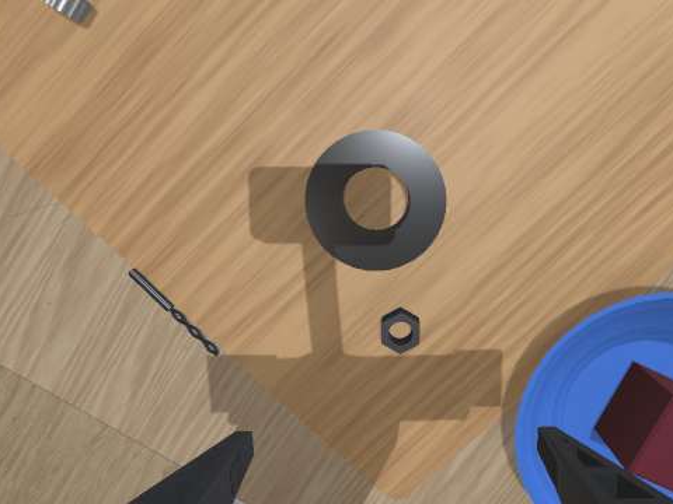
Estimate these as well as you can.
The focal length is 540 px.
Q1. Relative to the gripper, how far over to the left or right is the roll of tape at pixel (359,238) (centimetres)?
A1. 1.6 cm to the left

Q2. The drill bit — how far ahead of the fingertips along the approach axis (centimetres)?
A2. around 10.1 cm

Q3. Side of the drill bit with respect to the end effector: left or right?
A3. left

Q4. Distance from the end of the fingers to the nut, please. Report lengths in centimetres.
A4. around 10.1 cm

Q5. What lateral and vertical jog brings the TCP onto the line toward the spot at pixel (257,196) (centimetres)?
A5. 6.7 cm to the left, 7.0 cm up

